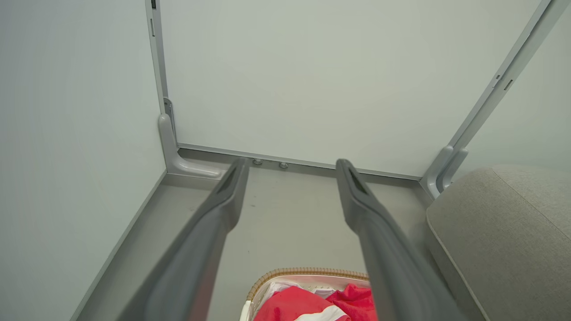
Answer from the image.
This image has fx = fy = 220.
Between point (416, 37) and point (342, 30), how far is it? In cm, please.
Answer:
Around 20.2 centimetres.
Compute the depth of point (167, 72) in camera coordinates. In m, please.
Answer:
Its depth is about 0.590 metres.
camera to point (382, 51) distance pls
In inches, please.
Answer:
Estimated at 22.7 inches.
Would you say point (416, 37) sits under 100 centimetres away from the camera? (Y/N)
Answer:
Y
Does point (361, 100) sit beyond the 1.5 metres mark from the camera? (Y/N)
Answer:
N
